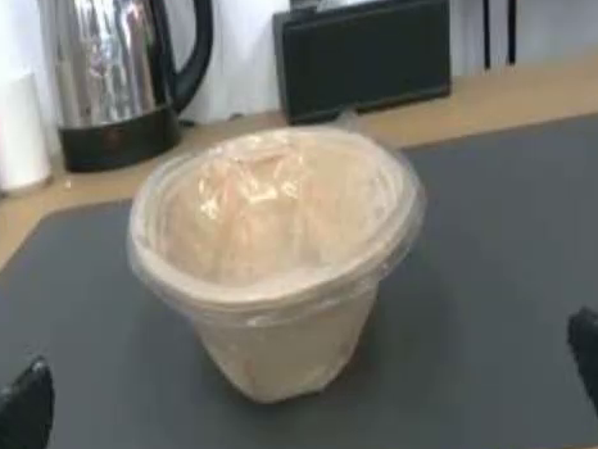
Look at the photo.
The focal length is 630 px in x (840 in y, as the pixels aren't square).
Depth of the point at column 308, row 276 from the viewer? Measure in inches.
9.7 inches

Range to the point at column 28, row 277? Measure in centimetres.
49.7 centimetres

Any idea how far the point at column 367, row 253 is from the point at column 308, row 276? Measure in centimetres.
2.7 centimetres

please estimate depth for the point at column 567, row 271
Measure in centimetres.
36.9 centimetres

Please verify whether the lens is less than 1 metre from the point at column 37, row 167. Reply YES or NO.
YES

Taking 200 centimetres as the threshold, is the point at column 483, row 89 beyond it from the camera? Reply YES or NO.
NO

